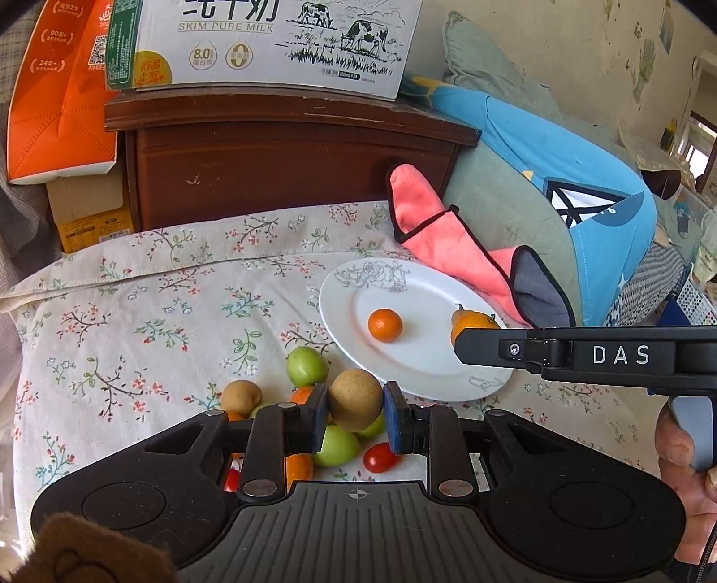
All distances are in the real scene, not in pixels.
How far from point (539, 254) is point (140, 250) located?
48.2 centimetres

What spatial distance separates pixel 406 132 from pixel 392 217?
0.390 ft

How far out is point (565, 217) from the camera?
352 millimetres

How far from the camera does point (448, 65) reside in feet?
1.91

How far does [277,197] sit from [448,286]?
0.754 ft

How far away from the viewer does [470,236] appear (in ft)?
1.42

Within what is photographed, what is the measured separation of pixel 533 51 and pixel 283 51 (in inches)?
39.09

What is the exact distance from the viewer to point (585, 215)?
328 millimetres

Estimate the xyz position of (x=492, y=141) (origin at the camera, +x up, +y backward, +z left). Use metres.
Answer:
(0.251, -0.423, -0.196)

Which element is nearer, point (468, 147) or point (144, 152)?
point (144, 152)

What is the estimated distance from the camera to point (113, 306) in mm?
251

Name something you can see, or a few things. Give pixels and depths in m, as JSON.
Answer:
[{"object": "round brown fruit", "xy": [354, 398], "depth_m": 0.140}, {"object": "milk carton box", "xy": [268, 40], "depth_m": 0.271}, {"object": "white plate", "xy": [416, 358], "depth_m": 0.290}, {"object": "dark wooden cabinet", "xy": [287, 157], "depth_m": 0.343}]

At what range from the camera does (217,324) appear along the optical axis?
0.880 feet

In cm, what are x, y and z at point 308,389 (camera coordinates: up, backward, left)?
(-5.2, -21.3, 3.3)

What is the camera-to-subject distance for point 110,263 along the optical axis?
0.27m

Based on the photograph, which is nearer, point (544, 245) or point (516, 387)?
point (516, 387)

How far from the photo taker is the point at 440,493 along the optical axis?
0.06m

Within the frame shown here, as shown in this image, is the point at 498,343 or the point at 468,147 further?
the point at 468,147
